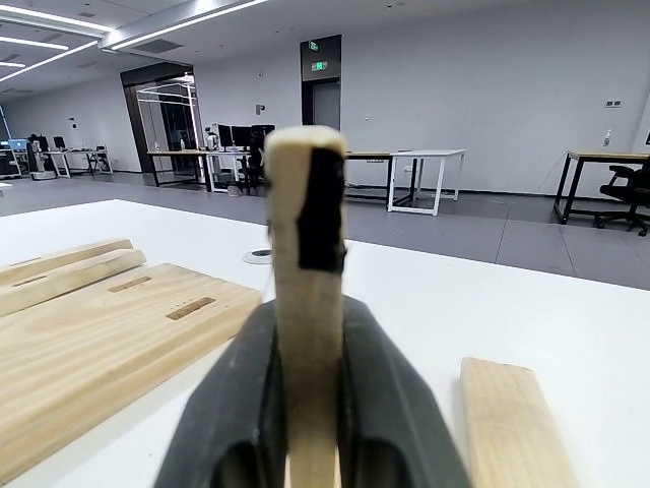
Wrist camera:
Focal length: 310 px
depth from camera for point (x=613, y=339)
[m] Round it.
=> 0.25 m
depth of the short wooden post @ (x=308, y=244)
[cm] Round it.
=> 6 cm
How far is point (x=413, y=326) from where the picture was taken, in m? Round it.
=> 0.28 m
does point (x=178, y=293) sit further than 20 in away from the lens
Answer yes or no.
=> No
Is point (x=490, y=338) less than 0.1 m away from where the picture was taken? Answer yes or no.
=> No
